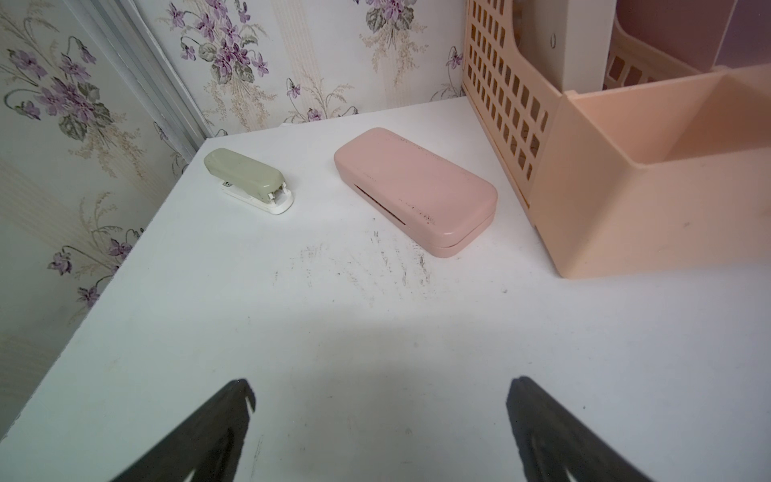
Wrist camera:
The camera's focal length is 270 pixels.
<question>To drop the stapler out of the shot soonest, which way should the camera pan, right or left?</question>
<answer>Right.</answer>
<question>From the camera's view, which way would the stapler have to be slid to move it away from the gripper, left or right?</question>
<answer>Left.</answer>
